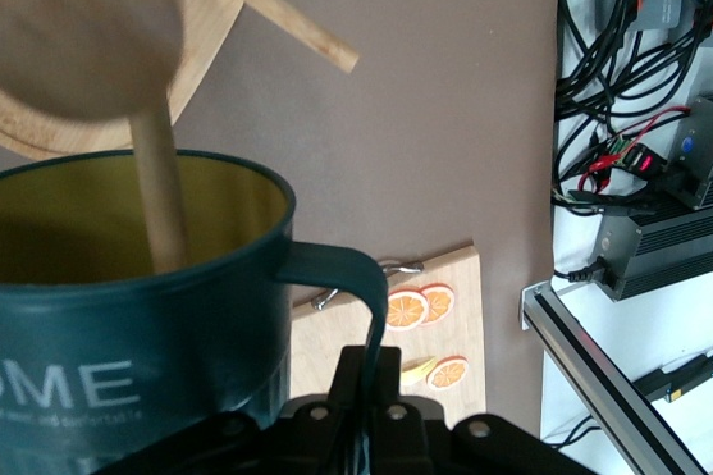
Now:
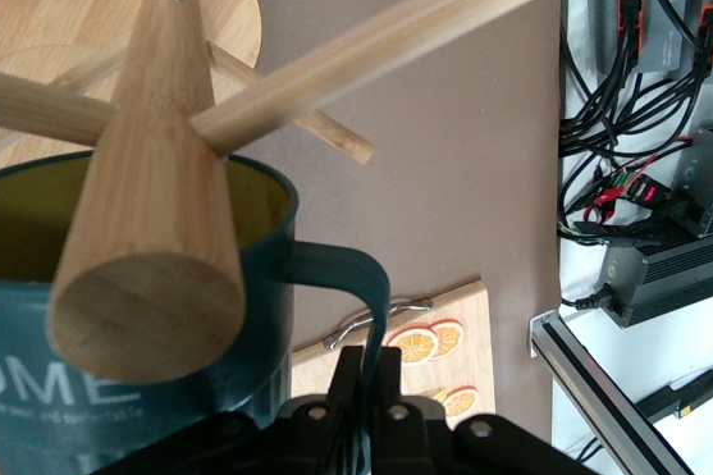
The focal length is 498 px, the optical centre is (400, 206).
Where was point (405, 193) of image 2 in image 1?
[397, 148]
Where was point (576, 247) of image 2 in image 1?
[570, 217]
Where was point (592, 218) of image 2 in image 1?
[587, 187]
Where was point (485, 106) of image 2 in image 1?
[481, 60]
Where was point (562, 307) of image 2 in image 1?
[555, 279]
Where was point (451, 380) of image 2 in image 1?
[441, 349]
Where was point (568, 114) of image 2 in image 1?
[565, 74]
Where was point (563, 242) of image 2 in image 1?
[558, 210]
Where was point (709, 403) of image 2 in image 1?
[700, 388]
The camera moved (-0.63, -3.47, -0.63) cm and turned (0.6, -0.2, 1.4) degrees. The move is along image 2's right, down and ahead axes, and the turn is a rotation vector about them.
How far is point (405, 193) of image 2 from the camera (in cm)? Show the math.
Same point in image 1: (397, 148)
Lens distortion: small
Without the rotation = (397, 148) rotated by (-0.6, 0.2, -1.4) degrees = (397, 153)
Shift in y = 153 - 193 = -40 px
Pixels from centre = 153 - 206 = -53 px
Depth = (focal length · move down - pixels from centre · move ahead) / shift = (498 · (-3.47) - (-53) · (-0.63)) / (-40) = (-1728.06 - 33.39) / (-40) = -1761.45 / (-40) = 44.0 cm
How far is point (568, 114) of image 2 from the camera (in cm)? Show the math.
Same point in image 1: (565, 74)
Lens distortion: small
Without the rotation = (565, 74) rotated by (-0.6, 0.2, -1.4) degrees = (563, 75)
Shift in y = 75 - 114 = -39 px
Pixels from centre = 75 - 206 = -131 px
Depth = (focal length · move down - pixels from centre · move ahead) / shift = (498 · (-3.47) - (-131) · (-0.63)) / (-39) = (-1728.06 - 82.53) / (-39) = -1810.59 / (-39) = 46.4 cm
